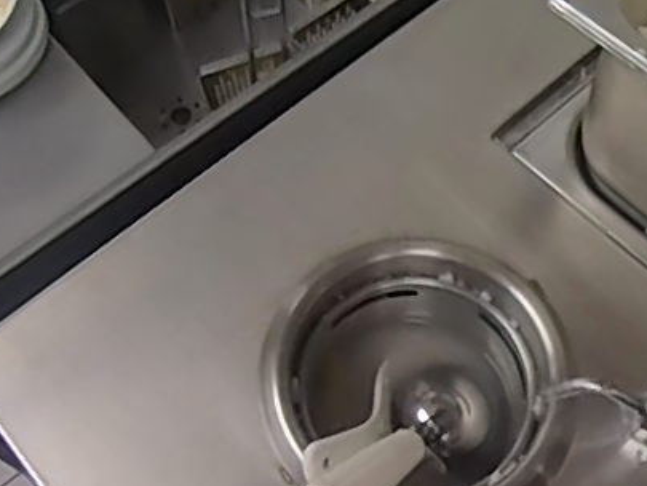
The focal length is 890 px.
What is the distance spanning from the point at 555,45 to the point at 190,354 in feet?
1.008

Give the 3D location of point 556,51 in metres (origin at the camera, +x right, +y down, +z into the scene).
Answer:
(0.154, -0.126, 0.584)

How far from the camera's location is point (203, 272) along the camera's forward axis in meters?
0.530

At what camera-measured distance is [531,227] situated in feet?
2.141

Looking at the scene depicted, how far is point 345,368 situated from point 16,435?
0.676ft

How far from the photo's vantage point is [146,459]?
49.4cm

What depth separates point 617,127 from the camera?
519 mm

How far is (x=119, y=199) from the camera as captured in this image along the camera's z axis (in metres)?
0.616

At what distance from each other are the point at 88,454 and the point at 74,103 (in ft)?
1.234

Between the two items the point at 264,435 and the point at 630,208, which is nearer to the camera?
the point at 264,435

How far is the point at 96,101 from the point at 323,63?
0.755ft

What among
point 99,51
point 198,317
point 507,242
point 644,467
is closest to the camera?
point 644,467

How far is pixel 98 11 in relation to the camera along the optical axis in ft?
3.059

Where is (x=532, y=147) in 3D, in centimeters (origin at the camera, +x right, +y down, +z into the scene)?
(13.5, -6.1, 57.1)

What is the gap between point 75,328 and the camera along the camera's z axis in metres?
0.509

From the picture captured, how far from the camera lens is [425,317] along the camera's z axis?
0.547m

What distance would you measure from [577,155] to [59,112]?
44.2 centimetres

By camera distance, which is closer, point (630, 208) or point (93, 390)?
point (93, 390)

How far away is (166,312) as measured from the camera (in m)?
0.512

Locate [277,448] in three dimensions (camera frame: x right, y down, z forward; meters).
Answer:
(-0.025, 0.110, 0.480)

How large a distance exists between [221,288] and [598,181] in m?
0.246

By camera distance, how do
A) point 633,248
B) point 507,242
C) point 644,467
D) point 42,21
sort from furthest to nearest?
point 42,21
point 507,242
point 633,248
point 644,467

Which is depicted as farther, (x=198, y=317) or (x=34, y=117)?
(x=34, y=117)
